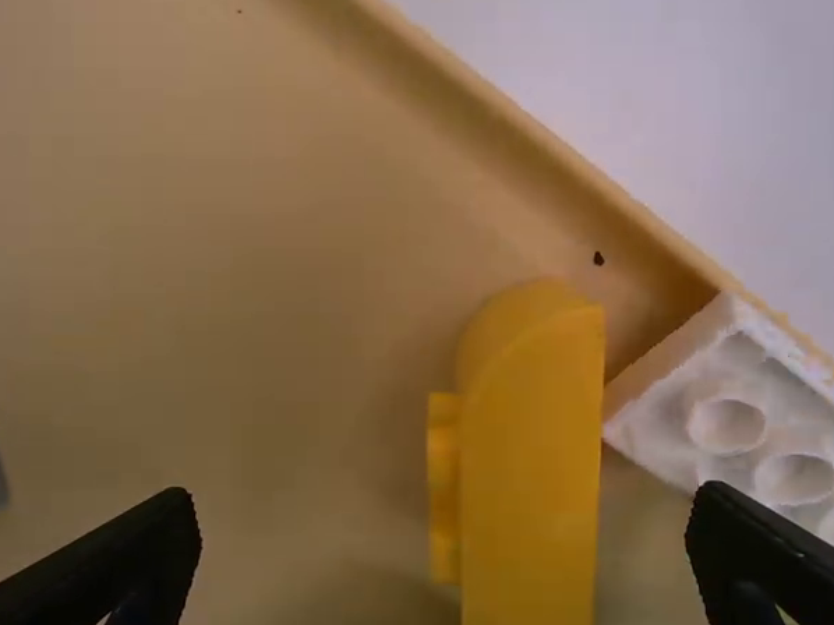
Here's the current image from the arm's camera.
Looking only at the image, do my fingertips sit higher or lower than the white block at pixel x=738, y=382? In the image, the fingertips appear lower than the white block at pixel x=738, y=382.
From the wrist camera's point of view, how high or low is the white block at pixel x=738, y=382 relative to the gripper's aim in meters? Just 0.023 meters up.
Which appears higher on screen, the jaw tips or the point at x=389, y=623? The jaw tips are higher in the picture.
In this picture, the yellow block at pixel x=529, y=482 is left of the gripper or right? Right, judging by the image.
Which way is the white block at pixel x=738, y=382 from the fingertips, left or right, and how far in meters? Roughly 0.049 meters right.
